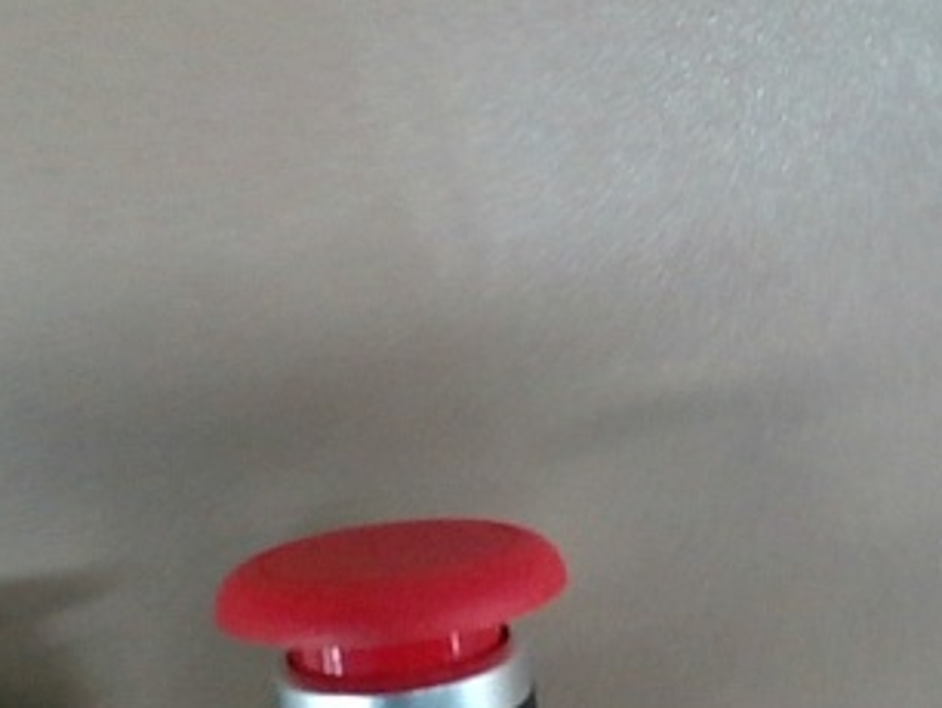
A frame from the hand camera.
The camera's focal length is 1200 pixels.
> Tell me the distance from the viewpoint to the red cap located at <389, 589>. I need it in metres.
About 0.131 metres from the camera.
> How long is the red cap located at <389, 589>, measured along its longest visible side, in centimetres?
Approximately 3.9 centimetres.
